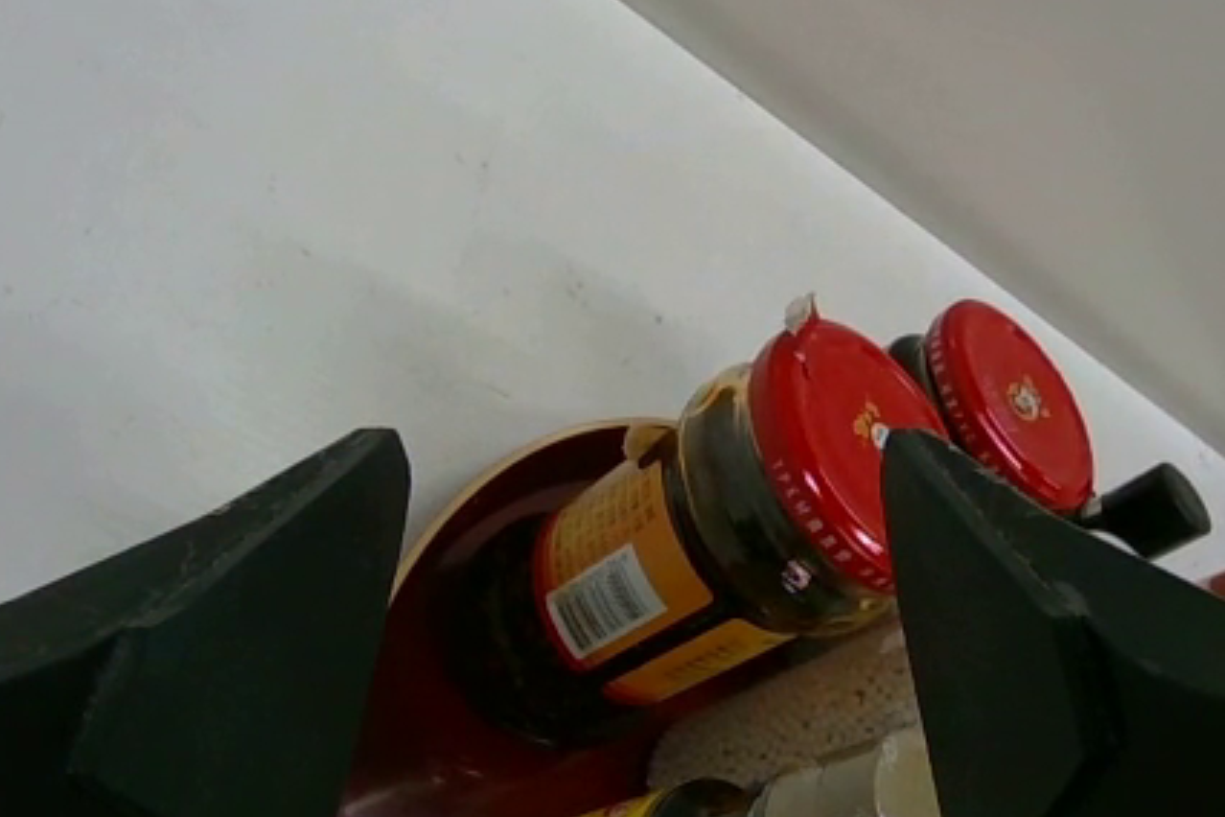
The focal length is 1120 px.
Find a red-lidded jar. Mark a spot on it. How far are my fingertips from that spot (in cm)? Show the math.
Where the fingertips would meet: at (639, 455), depth ≈ 14.9 cm
Red-lidded jar: at (731, 542), depth ≈ 24.1 cm
Forward = object depth − fingertip depth = 24.1 − 14.9 = 9.2 cm
Right of the fingertips ≈ 1.7 cm
Down from the fingertips ≈ 2.9 cm
Distance = √(forward² + right² + down²) = √(9.2² + 1.7² + 2.9²) = 9.8 cm
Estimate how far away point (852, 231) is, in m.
0.619
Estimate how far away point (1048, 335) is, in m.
0.747
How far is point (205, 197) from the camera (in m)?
0.335
